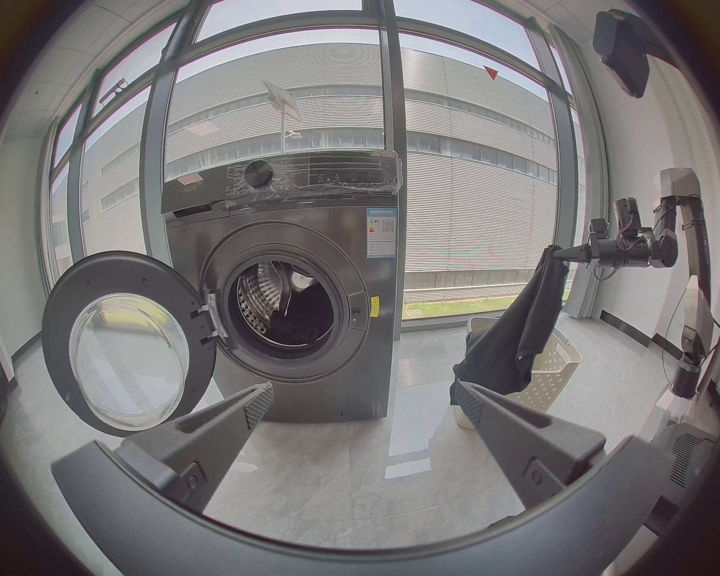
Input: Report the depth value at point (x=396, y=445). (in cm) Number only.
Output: 54.2
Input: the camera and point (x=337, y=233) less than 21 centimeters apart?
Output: No.
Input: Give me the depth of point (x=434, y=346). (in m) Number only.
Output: 1.063
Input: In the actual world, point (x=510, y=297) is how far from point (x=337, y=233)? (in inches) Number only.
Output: 60.5
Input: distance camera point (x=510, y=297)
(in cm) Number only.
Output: 129.5
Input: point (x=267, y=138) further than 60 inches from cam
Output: No.
